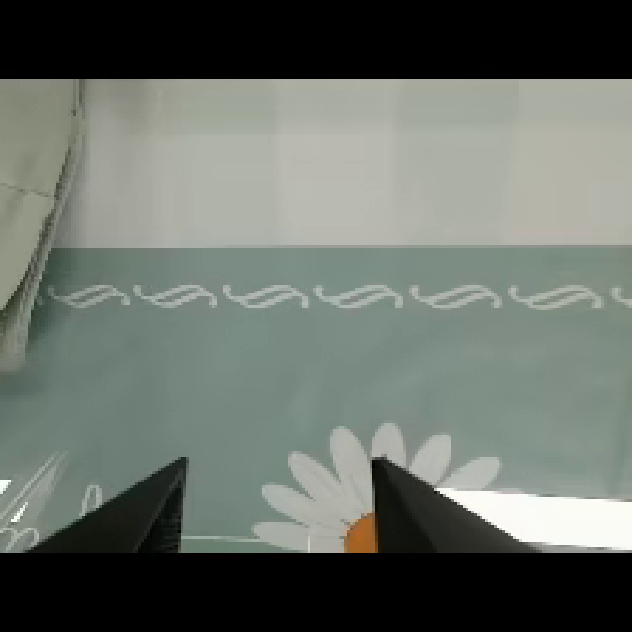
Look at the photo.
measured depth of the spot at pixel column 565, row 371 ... 255 millimetres.
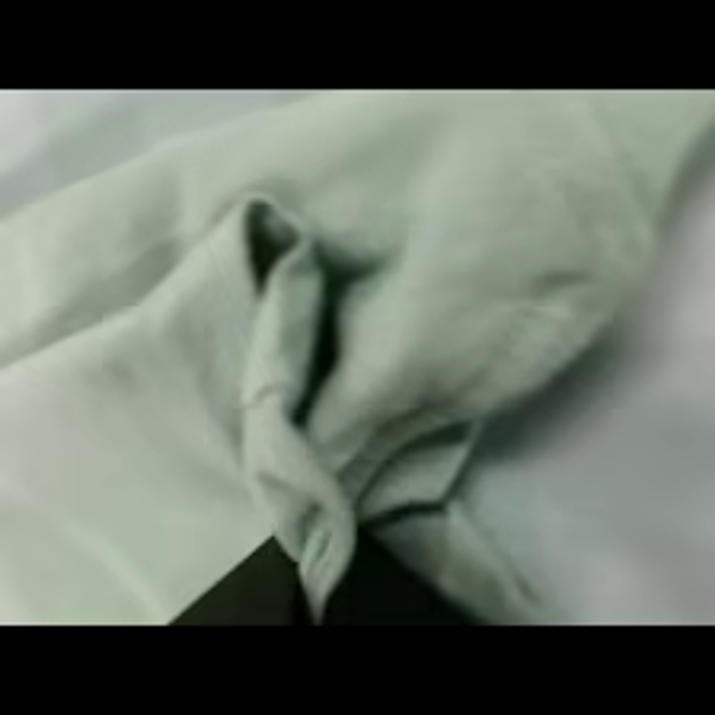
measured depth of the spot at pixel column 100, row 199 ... 203 millimetres.
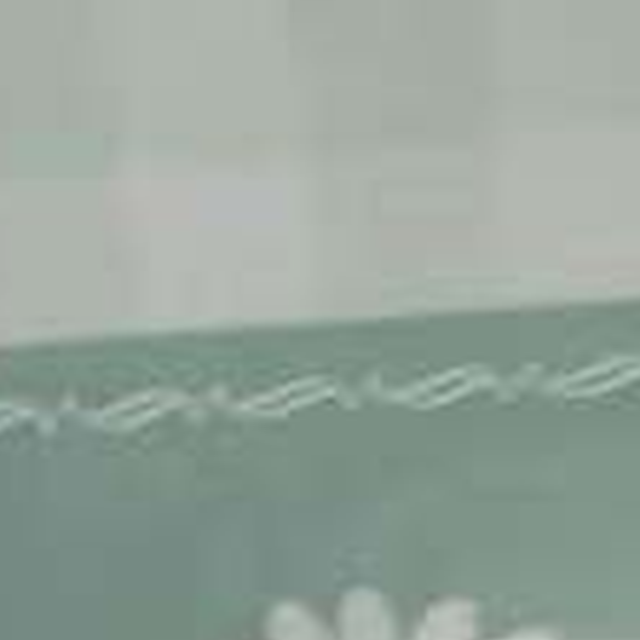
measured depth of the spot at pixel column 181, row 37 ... 293 millimetres.
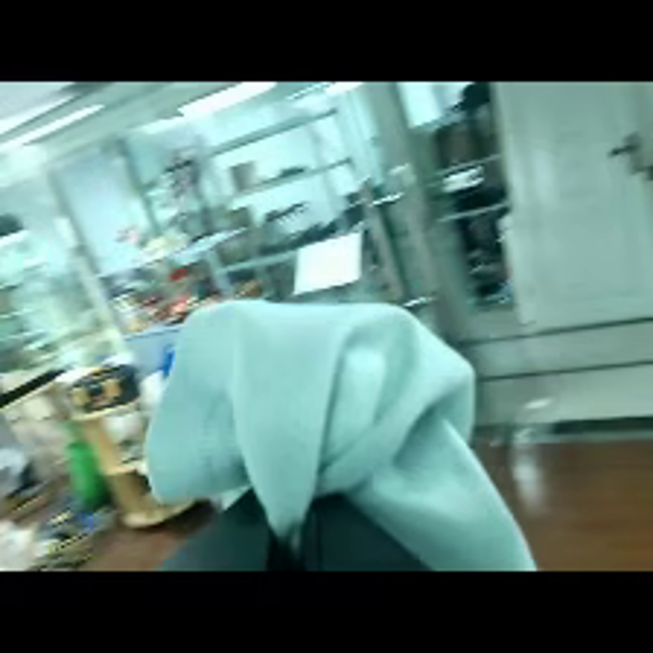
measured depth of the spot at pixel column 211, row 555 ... 139 millimetres.
